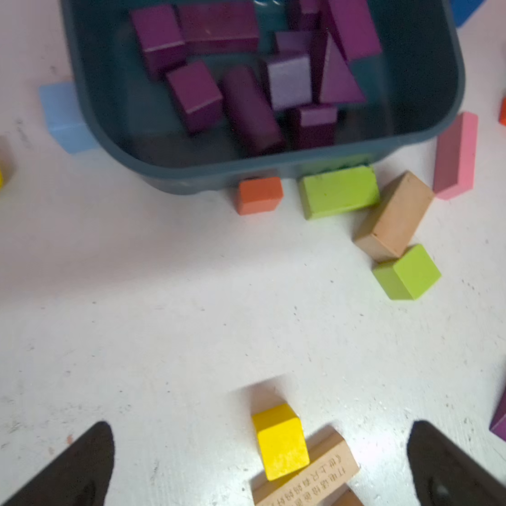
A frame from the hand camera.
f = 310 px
Operator: Aligning with the yellow cube at (279, 441). Lateral correction? Vertical correction? No need to be exact.
Robot: 1 cm right, 9 cm down
Operator: After going 2.6 cm forward, am I still short of the yellow cube at (279, 441)? True or false?
Robot: true
